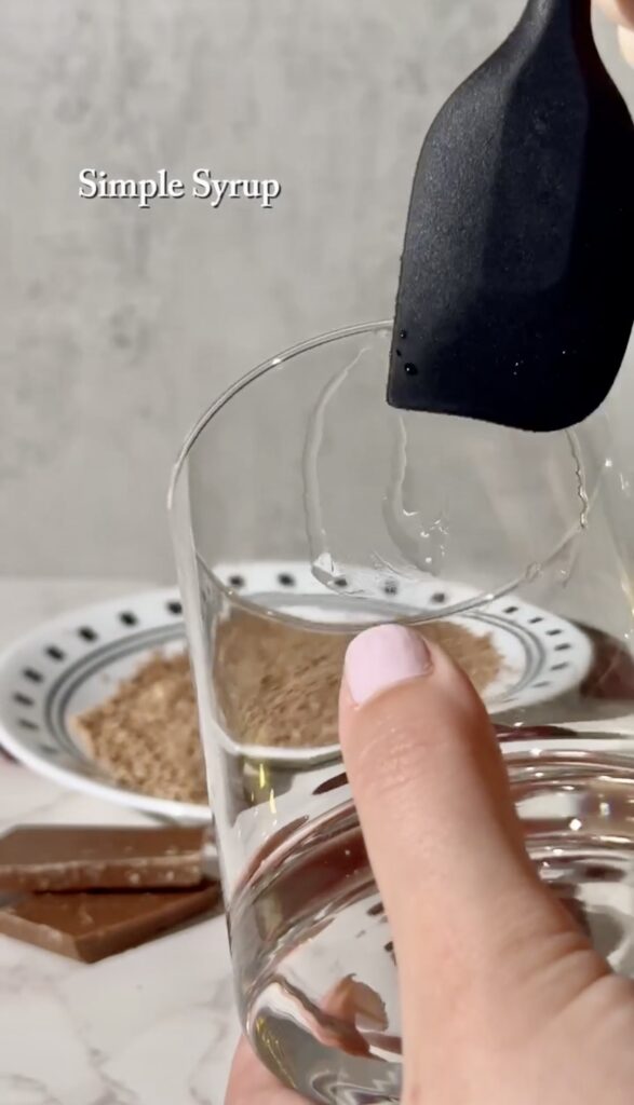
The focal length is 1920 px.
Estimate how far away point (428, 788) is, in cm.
28.0
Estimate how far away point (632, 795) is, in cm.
36.6
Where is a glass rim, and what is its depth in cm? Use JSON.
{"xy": [237, 392], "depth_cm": 35.4}
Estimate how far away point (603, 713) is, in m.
0.375
